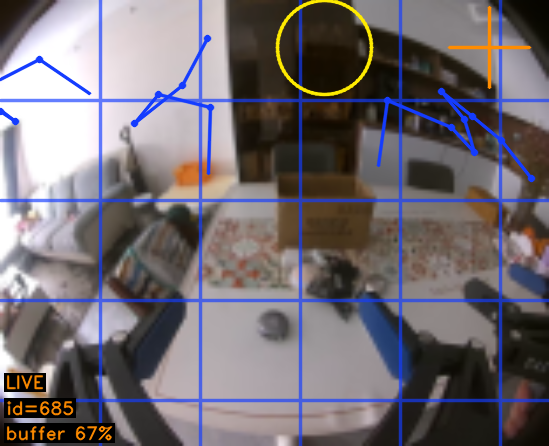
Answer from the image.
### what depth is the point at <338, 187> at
22.6 in

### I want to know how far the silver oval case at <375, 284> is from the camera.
15.4 in

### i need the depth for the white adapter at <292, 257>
18.8 in

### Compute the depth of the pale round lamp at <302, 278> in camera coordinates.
16.5 in

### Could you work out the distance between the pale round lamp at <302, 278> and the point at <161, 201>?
55.1 in

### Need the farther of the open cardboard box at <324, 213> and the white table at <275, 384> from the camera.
the open cardboard box

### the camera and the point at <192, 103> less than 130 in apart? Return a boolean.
true

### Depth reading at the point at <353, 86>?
42.0 in

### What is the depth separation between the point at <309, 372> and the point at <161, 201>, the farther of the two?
45.4 in

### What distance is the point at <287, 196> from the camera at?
23.6 in

